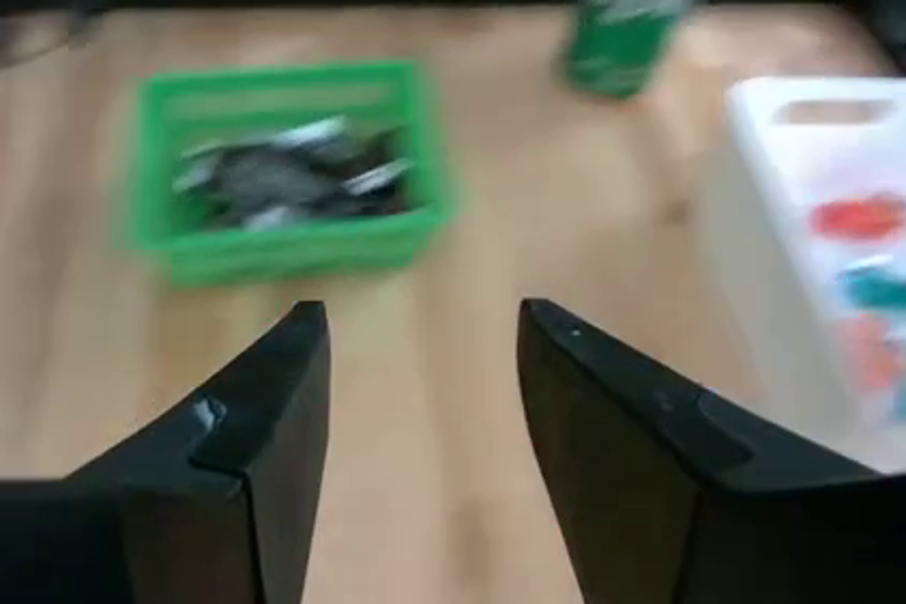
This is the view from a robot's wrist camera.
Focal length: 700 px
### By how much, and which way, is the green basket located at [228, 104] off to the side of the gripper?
90 mm to the left

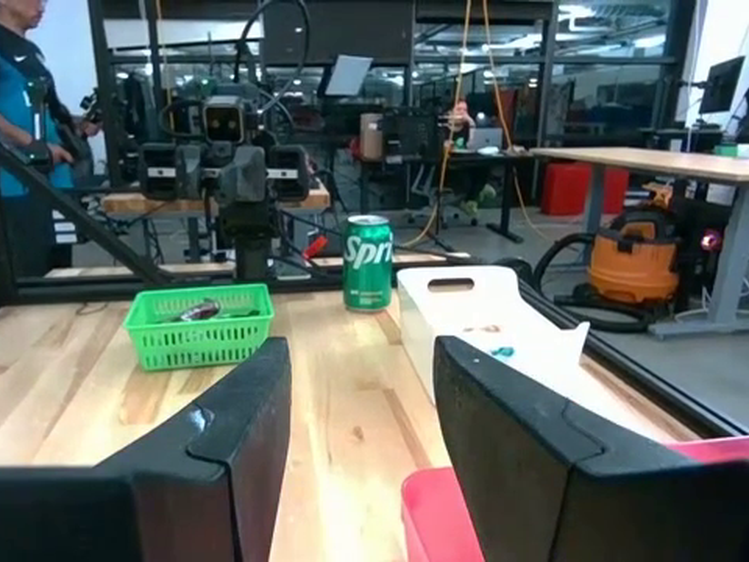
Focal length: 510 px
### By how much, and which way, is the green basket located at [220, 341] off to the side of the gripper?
119 mm to the left

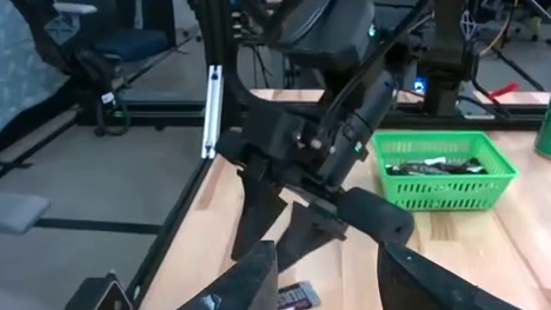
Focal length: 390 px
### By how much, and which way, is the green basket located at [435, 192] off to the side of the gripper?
143 mm to the right

